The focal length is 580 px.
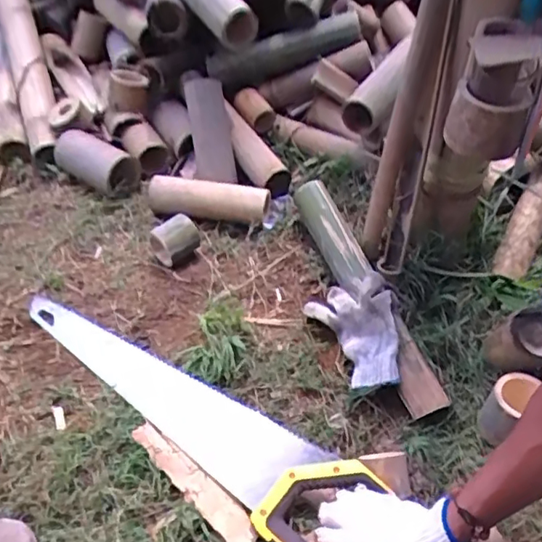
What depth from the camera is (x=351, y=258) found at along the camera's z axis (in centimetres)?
88.0

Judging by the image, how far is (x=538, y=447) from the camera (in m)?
0.499

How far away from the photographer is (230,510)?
0.696m

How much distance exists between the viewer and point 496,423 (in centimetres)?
74.0

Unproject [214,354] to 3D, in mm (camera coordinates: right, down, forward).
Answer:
(-77, 115, 804)

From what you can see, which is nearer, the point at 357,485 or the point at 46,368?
the point at 357,485

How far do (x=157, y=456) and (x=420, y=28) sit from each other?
0.606m

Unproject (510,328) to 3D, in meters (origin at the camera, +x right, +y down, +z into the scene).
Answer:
(0.330, 0.078, 0.782)

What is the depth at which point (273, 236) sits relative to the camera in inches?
37.76

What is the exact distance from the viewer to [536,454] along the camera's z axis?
1.644 feet

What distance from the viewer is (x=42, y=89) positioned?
48.69 inches

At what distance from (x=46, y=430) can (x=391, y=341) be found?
0.467m

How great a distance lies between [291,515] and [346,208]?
1.668ft

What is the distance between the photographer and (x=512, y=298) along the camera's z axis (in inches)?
35.37

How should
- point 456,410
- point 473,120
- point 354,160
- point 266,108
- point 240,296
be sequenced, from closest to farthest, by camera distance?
point 473,120 → point 456,410 → point 240,296 → point 354,160 → point 266,108

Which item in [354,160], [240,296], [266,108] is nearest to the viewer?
[240,296]

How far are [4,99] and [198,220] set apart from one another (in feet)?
1.589

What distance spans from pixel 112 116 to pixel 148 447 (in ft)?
2.117

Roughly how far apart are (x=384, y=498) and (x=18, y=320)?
56.1cm

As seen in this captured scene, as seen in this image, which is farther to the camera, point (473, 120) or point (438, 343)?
point (438, 343)

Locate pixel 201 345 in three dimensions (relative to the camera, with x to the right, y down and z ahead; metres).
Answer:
(-0.097, 0.105, 0.818)

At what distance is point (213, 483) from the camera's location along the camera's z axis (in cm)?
71.4

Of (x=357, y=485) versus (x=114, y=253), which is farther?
(x=114, y=253)
